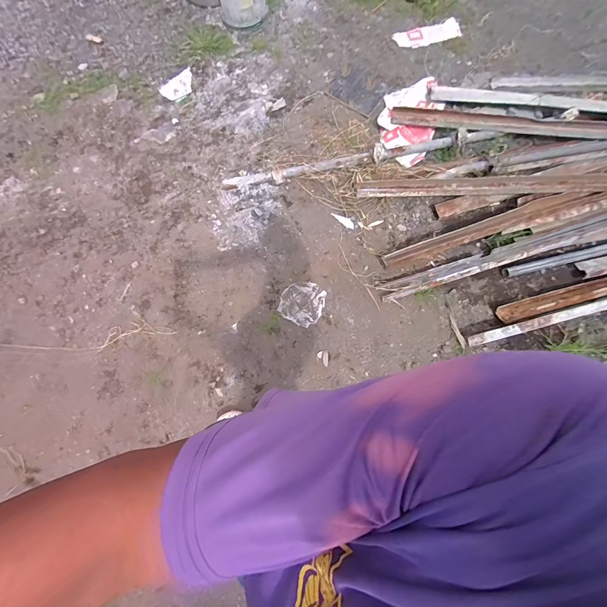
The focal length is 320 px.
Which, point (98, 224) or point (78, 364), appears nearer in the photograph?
point (78, 364)

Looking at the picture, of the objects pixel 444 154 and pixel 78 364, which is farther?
pixel 444 154

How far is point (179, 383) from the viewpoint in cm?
144.2

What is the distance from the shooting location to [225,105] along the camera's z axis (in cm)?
187.8

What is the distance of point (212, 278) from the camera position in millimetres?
1548

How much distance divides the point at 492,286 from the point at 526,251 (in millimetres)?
229

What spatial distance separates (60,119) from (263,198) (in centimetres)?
137.5

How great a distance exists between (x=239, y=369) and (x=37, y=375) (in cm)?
90.2

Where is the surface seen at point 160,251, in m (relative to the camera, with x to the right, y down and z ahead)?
(-0.699, -0.254, 1.585)

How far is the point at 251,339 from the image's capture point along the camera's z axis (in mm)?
1458

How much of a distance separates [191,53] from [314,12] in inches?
32.59

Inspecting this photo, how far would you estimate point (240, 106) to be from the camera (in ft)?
6.079

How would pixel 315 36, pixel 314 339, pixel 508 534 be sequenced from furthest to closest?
pixel 315 36
pixel 314 339
pixel 508 534

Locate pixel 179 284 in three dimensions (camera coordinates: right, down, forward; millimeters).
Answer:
(-590, -92, 1536)

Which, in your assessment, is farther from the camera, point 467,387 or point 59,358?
point 59,358

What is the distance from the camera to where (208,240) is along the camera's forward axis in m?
1.594

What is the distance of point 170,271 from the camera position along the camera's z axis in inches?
61.14

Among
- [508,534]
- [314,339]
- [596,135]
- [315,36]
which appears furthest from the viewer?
[315,36]

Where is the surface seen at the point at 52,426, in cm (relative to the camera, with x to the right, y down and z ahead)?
(-108.1, 52.9, 139.6)

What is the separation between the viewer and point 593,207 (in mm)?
1579

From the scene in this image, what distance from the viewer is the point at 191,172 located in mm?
1722

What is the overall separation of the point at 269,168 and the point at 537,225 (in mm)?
1361

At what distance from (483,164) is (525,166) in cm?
23.1
